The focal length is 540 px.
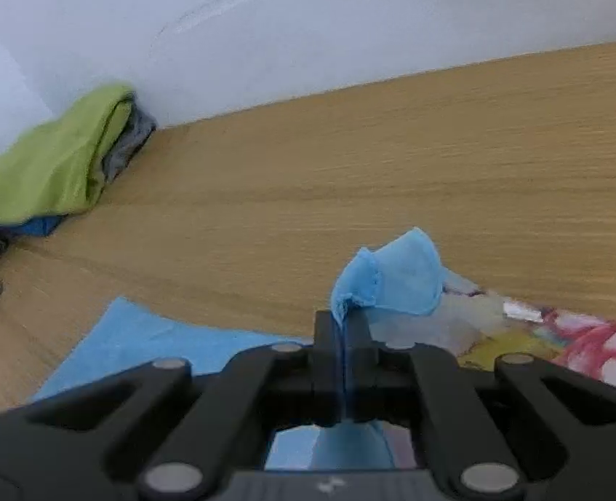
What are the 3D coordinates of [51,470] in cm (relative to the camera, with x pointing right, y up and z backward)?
(-3.4, -2.9, -6.2)

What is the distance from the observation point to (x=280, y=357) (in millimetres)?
100

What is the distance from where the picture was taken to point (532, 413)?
77 mm

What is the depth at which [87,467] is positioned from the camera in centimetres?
6.3

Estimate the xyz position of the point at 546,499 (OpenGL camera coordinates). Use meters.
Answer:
(0.028, -0.030, -0.056)

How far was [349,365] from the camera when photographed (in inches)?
4.10

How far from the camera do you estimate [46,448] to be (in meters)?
0.066

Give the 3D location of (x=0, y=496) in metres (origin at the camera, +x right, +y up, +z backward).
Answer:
(-0.039, -0.031, -0.055)

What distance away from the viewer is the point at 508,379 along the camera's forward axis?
8.8cm

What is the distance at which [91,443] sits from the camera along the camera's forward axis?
0.068 m

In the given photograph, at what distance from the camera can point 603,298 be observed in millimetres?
253

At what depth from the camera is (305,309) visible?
1.278 ft
